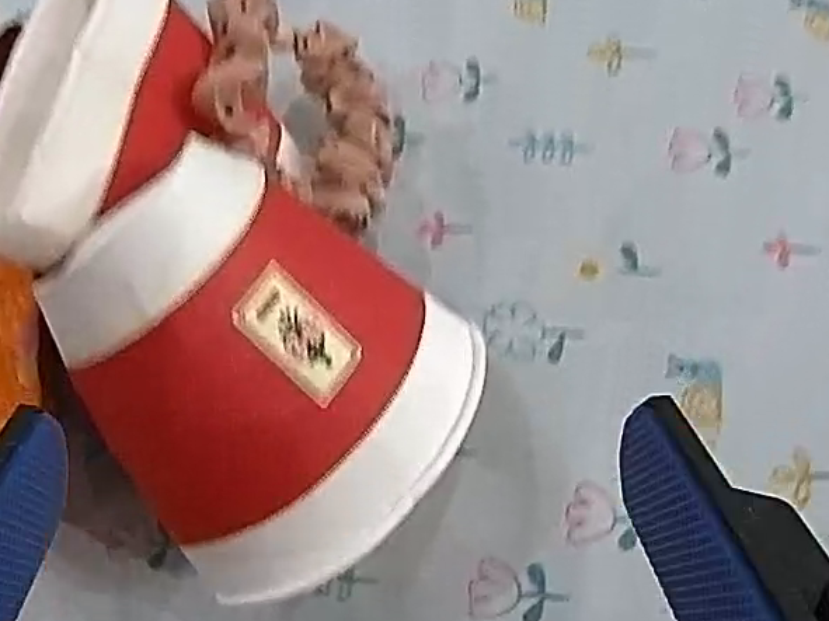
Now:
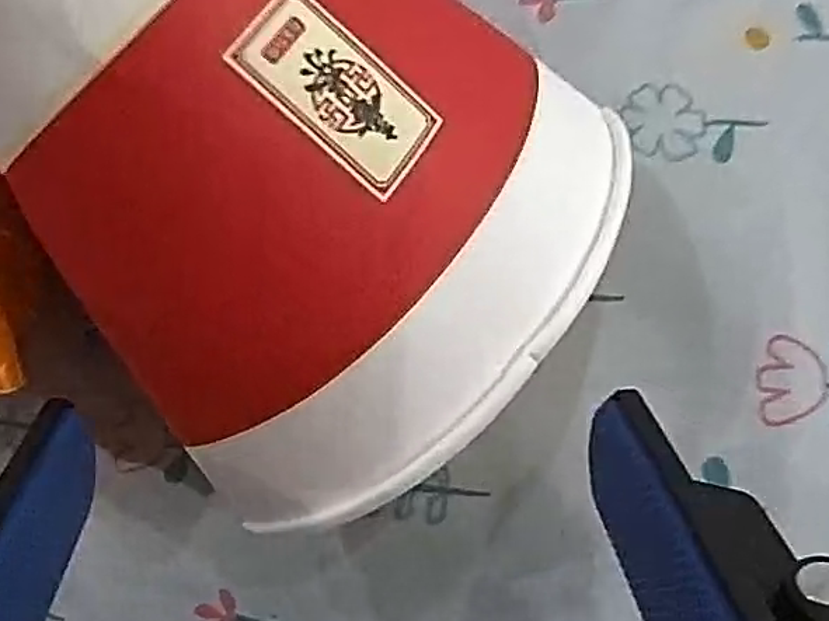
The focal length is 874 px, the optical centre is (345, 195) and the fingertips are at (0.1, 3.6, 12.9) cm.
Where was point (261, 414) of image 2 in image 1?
[232, 532]
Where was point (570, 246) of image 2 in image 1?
[439, 428]
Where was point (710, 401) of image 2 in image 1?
[533, 526]
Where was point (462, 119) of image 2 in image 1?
[374, 349]
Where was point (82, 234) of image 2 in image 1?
[128, 424]
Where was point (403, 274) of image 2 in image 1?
[330, 451]
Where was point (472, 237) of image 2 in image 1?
[375, 426]
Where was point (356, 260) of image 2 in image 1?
[303, 443]
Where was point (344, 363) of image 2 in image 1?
[289, 504]
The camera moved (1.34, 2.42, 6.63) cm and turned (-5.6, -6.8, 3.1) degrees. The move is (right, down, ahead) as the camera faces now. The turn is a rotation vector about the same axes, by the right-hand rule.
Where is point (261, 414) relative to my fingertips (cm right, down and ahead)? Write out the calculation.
In image 1: (232, 532)
Lens distortion: noticeable, but triangulation still works here
With the camera's turn undone = (232, 532) rotated by (5.6, 6.8, -3.1) degrees = (354, 438)
Parallax in x = 354 - 261 = 93 px
Pixels from centre = 354 - 345 = 9 px
Depth = (focal length * move right - pixels from centre * move ahead) / parallax = (874 * 1.34 - 9 * 6.63) / 93 = (1171.16 - 59.67) / 93 = 1111.49 / 93 = 12.0 cm
Right of the camera = (x - centre x) * depth / focal length = (261 - 345) * 12.0 / 874 = -1.2 cm
Down from the camera = (y - centre y) * depth / focal length = (414 - 195) * 12.0 / 874 = 3.0 cm
Offset = (right, down, depth) - fingertips = (-1.2, 3.0, 12.0) - (0.1, 3.6, 12.9) = (-1.3, -0.6, -0.9) cm
If I closed now, would that point be between the fingertips? yes
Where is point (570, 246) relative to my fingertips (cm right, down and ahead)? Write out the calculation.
In image 1: (439, 428)
Lens distortion: too large to triangulate
Depth ~ 11.9 cm
Right of the camera = (x - centre x) * depth / focal length = (570 - 345) * 11.9 / 874 = 3.1 cm
Down from the camera = (y - centre y) * depth / focal length = (246 - 195) * 11.9 / 874 = 0.7 cm
Offset = (right, down, depth) - fingertips = (3.1, 0.7, 11.9) - (0.1, 3.6, 12.9) = (3.0, -2.9, -1.0) cm
If I closed now, would that point be between the fingertips? no
